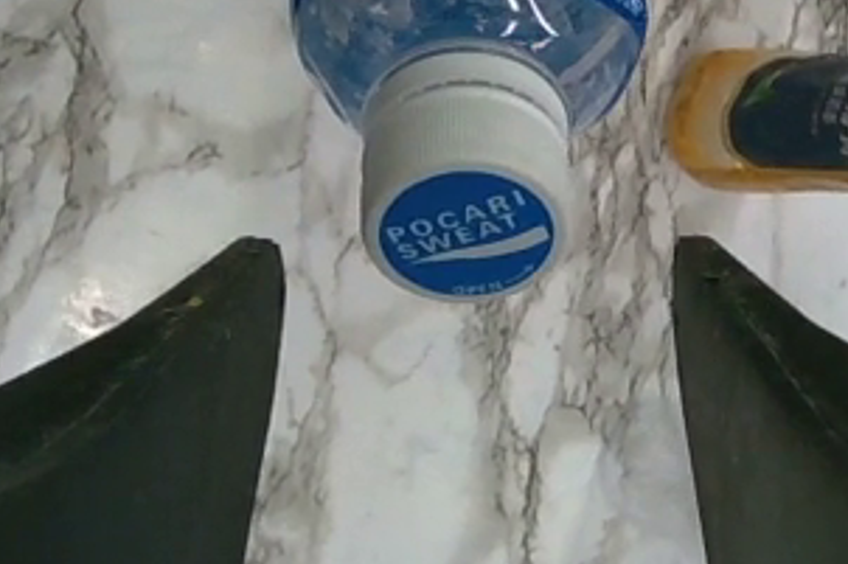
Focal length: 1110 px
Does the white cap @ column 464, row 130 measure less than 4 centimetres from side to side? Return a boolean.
True
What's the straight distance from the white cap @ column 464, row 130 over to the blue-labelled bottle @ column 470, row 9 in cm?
Looks like 2.8 centimetres.
